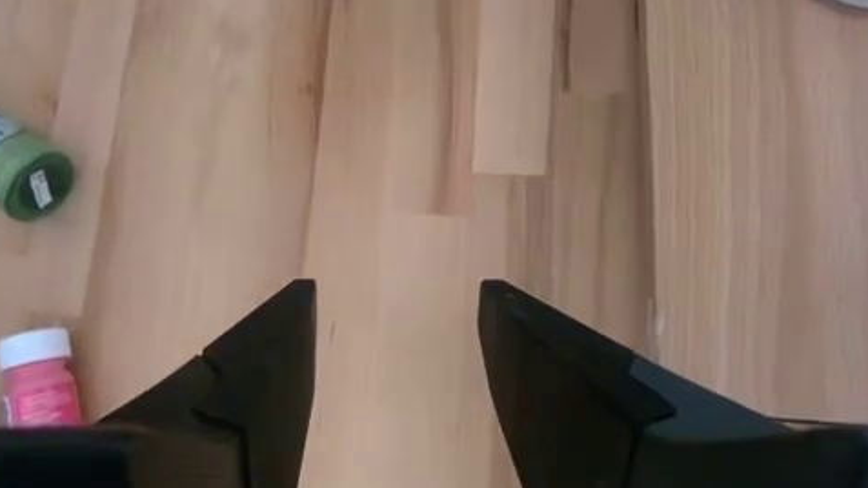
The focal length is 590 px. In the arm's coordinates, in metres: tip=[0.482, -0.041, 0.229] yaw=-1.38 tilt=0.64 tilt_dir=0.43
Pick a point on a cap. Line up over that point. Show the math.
Cap: at (39, 345)
Going straight down, the gripper lands at: (440, 339)
Gap right in the image ≈ -0.222 m
Gap up in the image ≈ -0.005 m
Image right, in the arm's axes = (cos(yaw), sin(yaw)) = (cos(-1.38), sin(-1.38)) = (0.190, -0.982)
Image up, in the arm's axes = (-sin(yaw), cos(yaw)) = (0.982, 0.190)
Move = gap right × image right + gap up × image up = -0.222 × (0.190, -0.982) + (-0.005) × (0.982, 0.190) = (-0.047, 0.217) m
New position = tip + move = (0.482, -0.041) + (-0.047, 0.217) = (0.435, 0.176) m
Distance to move = √((-0.047)² + 0.217²) = 0.222 m
Lined up to begin with (within 0.02 m)? 0.222 ≥ 0.02, so no
